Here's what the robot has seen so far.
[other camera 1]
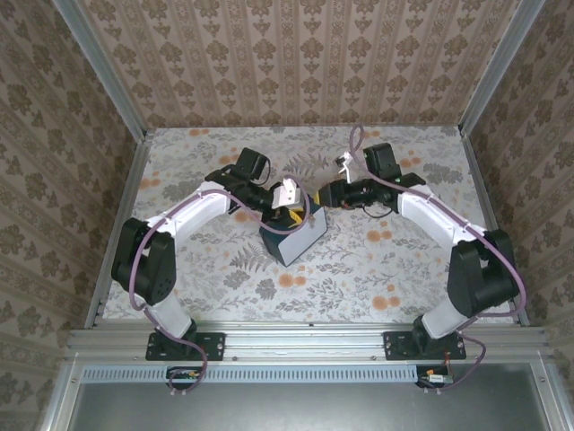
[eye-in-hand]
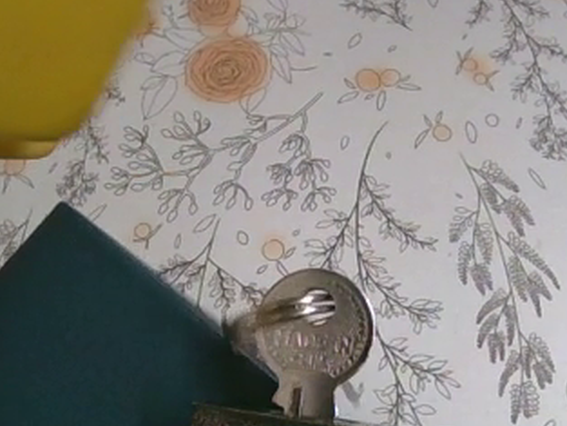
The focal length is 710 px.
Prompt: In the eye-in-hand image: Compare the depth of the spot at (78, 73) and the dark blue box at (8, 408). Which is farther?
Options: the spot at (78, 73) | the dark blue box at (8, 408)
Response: the dark blue box at (8, 408)

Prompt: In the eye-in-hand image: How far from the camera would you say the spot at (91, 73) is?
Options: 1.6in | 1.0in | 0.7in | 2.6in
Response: 2.6in

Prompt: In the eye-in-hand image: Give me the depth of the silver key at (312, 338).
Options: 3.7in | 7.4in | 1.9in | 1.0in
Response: 3.7in

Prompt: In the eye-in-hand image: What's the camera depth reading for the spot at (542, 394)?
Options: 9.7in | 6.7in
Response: 9.7in

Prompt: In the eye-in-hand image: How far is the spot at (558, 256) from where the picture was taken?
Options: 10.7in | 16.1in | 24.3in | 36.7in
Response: 10.7in

